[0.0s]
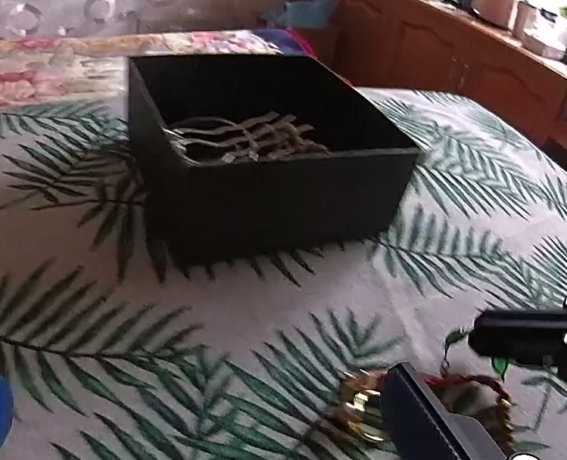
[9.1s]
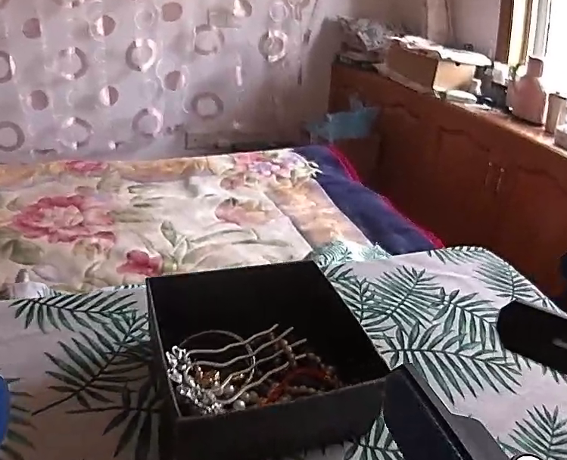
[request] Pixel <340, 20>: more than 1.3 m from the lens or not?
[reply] yes
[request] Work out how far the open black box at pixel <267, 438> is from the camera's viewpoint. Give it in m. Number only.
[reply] 0.242
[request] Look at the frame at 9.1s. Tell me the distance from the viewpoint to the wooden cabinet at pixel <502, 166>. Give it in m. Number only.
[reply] 1.457
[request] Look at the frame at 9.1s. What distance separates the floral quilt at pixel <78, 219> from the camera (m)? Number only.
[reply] 1.063
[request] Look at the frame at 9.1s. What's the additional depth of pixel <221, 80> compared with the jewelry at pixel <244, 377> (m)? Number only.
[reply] 1.800
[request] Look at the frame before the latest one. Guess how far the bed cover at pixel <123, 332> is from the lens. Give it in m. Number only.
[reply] 0.176
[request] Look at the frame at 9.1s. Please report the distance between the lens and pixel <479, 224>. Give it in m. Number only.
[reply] 1.582
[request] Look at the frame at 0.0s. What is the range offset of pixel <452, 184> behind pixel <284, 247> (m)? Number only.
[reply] 0.101
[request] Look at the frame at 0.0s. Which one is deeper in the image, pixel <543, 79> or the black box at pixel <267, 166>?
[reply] pixel <543, 79>
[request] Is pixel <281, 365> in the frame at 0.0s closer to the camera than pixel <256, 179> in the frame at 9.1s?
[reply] yes
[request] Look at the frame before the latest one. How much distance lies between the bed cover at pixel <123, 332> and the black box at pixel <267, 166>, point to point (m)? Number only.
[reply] 0.090
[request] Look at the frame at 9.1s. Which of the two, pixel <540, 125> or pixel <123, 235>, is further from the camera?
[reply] pixel <540, 125>
